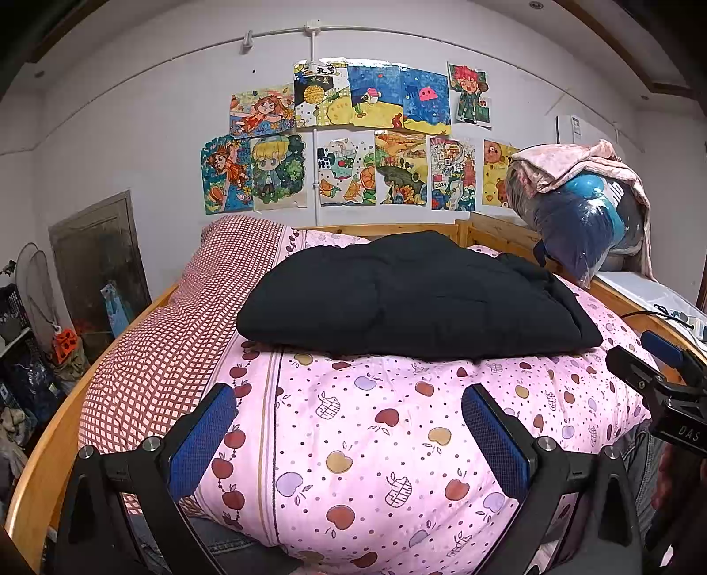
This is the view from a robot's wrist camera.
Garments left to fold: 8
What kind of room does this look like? A bedroom
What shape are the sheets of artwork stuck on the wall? They are roughly rectangular.
Looking at this photo, is the pink apple-print quilt seen at (379, 434) or the large black padded garment seen at (410, 297) farther from where the picture was taken? The large black padded garment
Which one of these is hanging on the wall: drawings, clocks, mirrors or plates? Drawings
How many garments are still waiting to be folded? 8 garments
